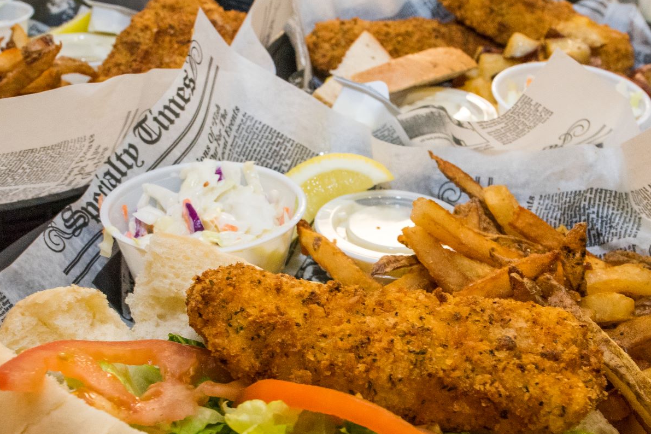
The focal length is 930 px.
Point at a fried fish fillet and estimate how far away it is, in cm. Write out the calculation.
Pixel: (403, 349)
Edge pixels: (190, 309), (604, 385)
Apparent span = sqrt((604 - 190)**2 + (385 - 309)**2) = 421 px
Real span ~ 12.4 cm
Depth = focal length * real span / apparent span = 930 * 12.4 / 421 = 27.4 cm
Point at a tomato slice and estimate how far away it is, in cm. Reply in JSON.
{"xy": [399, 430], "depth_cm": 25.8}
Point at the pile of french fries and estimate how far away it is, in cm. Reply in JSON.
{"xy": [620, 321], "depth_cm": 31.6}
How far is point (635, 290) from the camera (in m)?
0.324
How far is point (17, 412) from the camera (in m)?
0.254
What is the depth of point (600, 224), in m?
0.377
